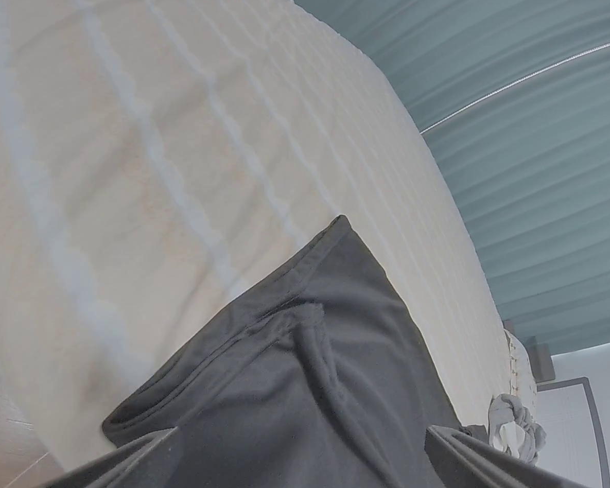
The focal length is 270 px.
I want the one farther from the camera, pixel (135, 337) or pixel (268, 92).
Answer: pixel (268, 92)
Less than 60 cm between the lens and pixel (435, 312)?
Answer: yes
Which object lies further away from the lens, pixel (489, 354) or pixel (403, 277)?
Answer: pixel (489, 354)
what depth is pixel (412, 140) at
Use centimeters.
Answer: 90.1
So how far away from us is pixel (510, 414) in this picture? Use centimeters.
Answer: 49.8
